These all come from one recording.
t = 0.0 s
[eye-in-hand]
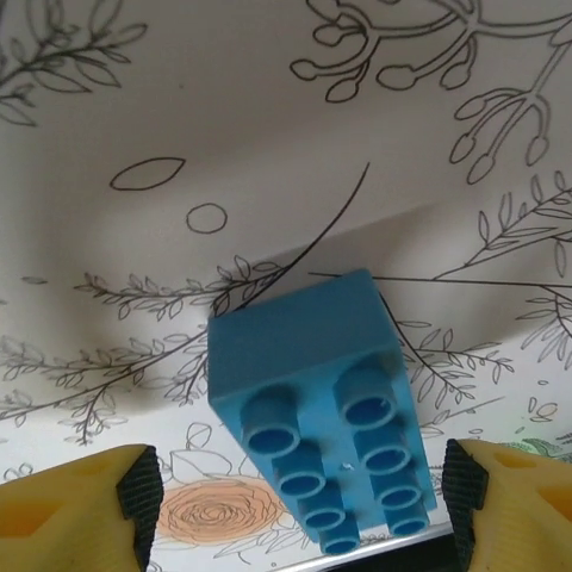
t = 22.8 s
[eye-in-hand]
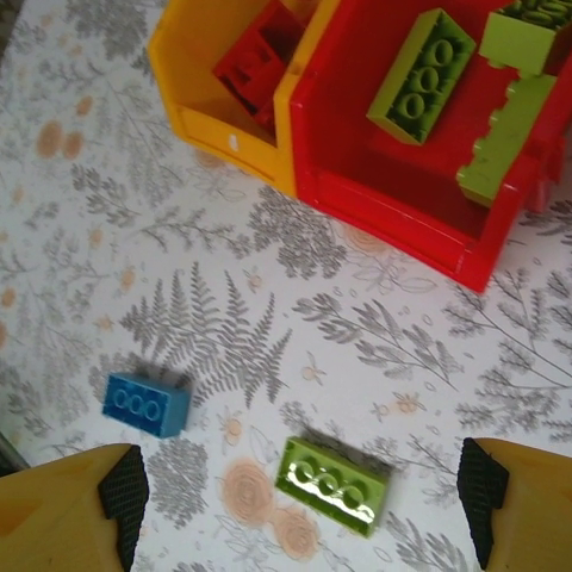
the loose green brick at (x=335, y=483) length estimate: 6.6 cm
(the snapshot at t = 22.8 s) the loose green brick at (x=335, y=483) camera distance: 26.5 cm
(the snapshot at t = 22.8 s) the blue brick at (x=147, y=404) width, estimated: 3.5 cm
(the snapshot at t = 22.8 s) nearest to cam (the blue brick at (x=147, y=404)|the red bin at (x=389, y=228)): the red bin
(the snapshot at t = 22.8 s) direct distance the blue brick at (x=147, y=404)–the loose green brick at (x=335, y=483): 14.3 cm
